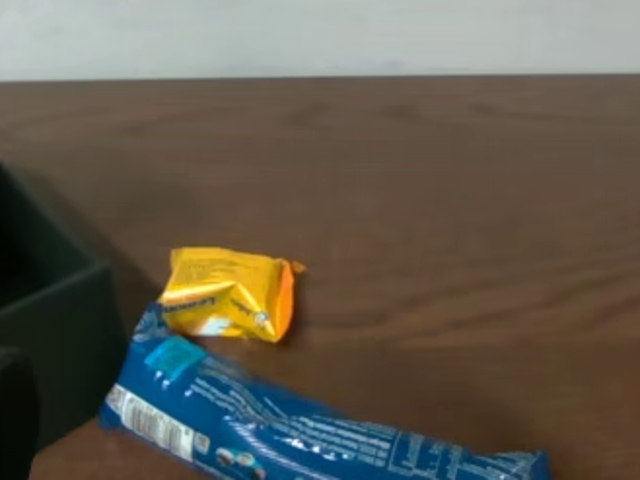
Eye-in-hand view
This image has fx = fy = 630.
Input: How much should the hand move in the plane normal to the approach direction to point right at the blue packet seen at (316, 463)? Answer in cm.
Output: 0.8 cm to the left and 11.8 cm down
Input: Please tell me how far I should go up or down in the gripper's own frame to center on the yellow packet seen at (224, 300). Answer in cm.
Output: 11.8 cm down
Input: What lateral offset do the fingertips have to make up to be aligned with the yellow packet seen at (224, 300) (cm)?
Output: 5.7 cm to the left
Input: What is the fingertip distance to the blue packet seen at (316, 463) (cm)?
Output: 14.6 cm
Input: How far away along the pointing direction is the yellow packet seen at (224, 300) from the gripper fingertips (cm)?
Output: 18.0 cm
